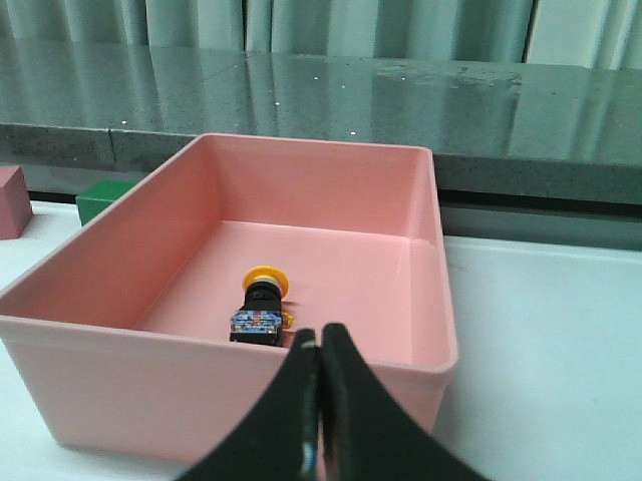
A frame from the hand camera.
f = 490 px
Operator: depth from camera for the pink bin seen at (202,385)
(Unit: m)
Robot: Maybe 0.249 m.
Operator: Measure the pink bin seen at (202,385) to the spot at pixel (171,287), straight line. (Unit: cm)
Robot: Close to 20.8 cm.
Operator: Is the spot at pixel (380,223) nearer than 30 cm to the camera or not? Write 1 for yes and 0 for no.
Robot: 0
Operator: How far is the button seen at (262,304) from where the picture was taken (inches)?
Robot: It's 14.7 in away.
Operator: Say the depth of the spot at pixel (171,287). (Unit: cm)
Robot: Depth: 44.1 cm.
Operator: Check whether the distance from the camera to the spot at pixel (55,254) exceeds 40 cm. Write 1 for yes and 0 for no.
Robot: 0
